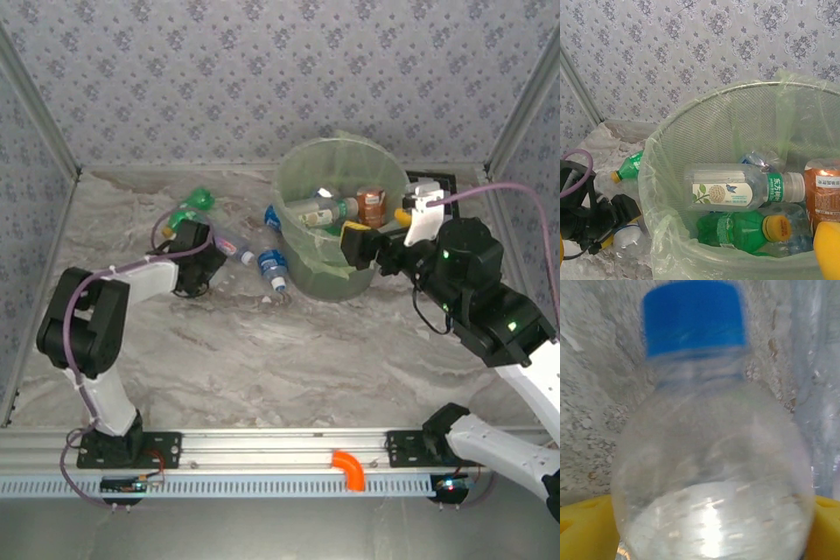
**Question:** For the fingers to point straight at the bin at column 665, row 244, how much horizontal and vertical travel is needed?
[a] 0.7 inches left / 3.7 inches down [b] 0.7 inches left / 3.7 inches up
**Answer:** a

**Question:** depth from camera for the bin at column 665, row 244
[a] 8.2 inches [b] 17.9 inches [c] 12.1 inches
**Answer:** a

